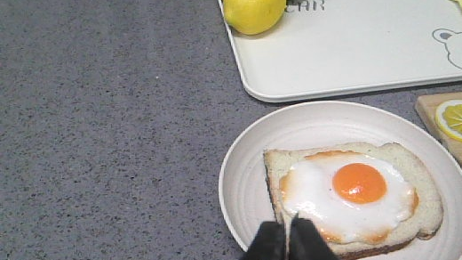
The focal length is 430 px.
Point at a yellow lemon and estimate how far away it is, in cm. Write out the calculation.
Location: (255, 1)
Edges: (223, 3), (285, 3)
Apparent size = 285 - 223 = 62 px
Actual size: about 7.3 cm
Distance = focal length * actual size / apparent size = 430 * 7.3 / 62 = 50.6 cm
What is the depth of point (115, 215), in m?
0.339
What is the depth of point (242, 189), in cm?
35.4
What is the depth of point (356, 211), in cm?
32.5
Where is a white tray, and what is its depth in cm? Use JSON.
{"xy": [364, 30], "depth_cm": 55.3}
